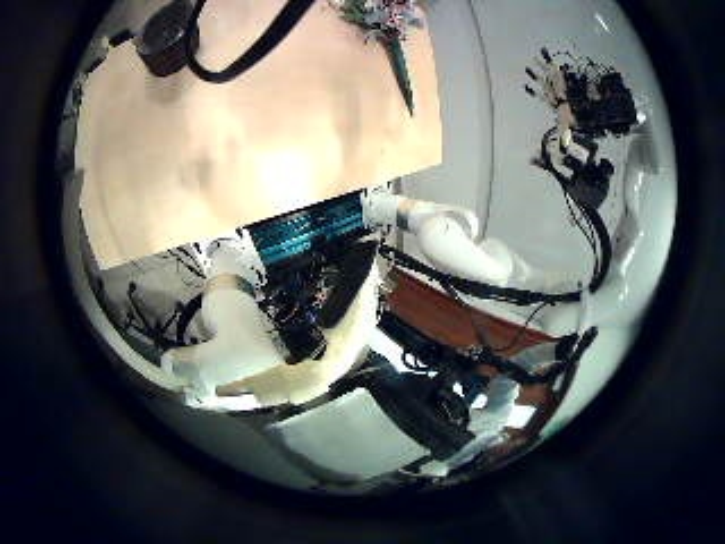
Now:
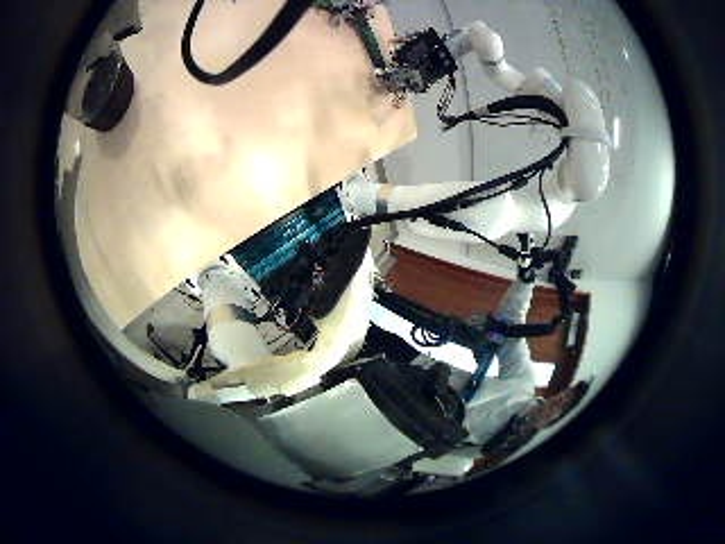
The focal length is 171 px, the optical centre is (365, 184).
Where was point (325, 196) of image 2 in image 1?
[346, 198]
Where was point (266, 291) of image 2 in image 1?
[270, 277]
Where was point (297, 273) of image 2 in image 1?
[304, 269]
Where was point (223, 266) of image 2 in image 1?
[236, 239]
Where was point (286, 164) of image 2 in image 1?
[320, 159]
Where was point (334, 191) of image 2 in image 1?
[356, 196]
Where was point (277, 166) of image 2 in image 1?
[311, 159]
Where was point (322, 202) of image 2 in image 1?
[344, 204]
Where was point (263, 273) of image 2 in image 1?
[274, 258]
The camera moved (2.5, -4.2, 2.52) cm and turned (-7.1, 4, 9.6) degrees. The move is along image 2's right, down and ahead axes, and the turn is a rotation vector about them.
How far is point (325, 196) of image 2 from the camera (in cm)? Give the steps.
Match in image 1: (346, 198)
Lens distortion: small
With the camera's turn undone = (346, 198) rotated by (7.1, -4, -9.6) degrees = (335, 181)
Disparity in y = 181 - 196 = -15 px
Pixels from centre = 181 - 184 = -3 px
Depth = (focal length × move down - pixels from centre × move ahead) / disparity = (171 × (-4.2) - (-3) × 2.52) / (-15) = (-718.2 - (-7.56)) / (-15) = -710.64 / (-15) = 47.4 cm
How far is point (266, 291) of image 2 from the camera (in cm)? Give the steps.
Match in image 1: (270, 277)
Lens distortion: too large to triangulate
Depth ≈ 38.1 cm
